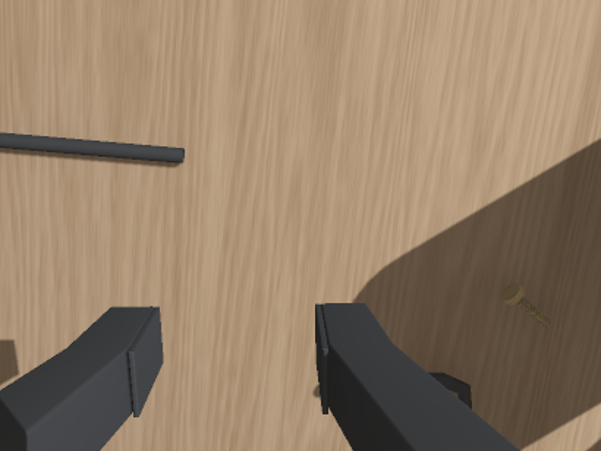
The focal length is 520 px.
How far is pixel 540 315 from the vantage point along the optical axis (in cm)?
17.4

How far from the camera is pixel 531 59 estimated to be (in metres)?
0.160

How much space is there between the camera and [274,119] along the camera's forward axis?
0.525 feet

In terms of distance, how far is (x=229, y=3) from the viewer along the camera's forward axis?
0.151 meters

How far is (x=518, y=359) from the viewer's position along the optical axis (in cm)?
18.3

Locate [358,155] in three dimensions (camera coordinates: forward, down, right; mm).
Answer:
(164, -22, 18)

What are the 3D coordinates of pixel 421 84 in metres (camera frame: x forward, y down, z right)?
(0.160, -0.043, 0.037)

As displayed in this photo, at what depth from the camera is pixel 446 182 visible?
167 mm

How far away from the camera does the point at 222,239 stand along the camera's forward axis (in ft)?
0.552

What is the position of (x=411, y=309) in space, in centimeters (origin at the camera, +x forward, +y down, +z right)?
(17.7, 2.8, 3.7)

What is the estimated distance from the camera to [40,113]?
15.6 centimetres

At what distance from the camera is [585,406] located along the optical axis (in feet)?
0.619
